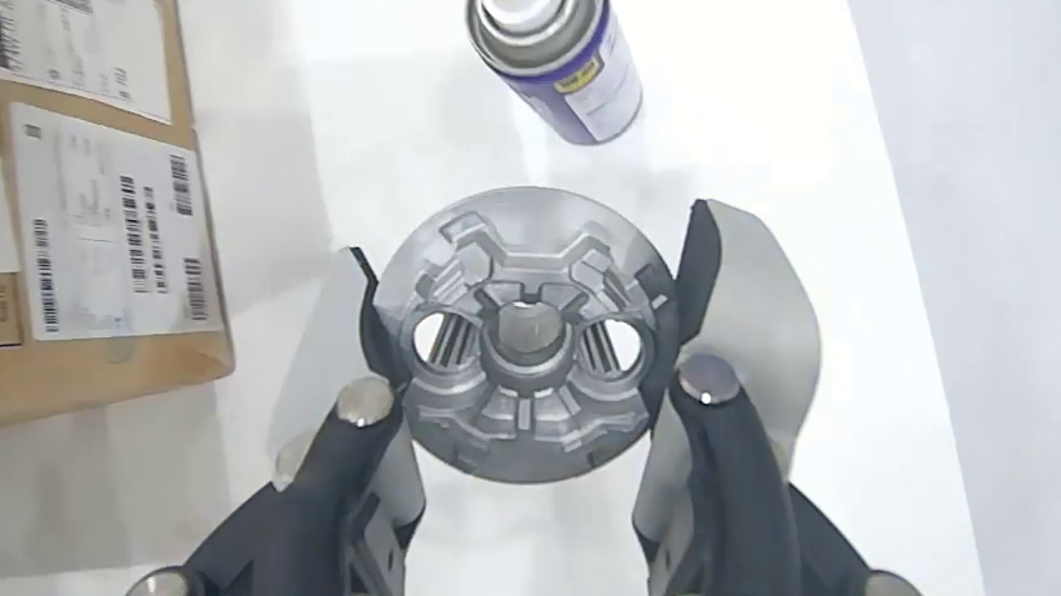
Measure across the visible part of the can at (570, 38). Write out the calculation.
Physical size ≈ 4.0 cm
Edge pixels: (504, 83), (613, 10)
Size in pixels = √((613 − 504)² + (83 − 10)²) = 131 px
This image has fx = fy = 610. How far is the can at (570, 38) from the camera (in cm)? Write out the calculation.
Depth = focal length × physical size ÷ size in pixels = 610 × 4.0 ÷ 131 = 18.6 cm
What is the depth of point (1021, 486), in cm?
72.3
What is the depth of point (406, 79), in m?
0.298
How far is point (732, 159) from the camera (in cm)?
25.2
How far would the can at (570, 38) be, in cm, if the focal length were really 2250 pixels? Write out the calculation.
Depth = focal length × physical size ÷ size in pixels = 2250 × 4.0 ÷ 131 = 68.7 cm
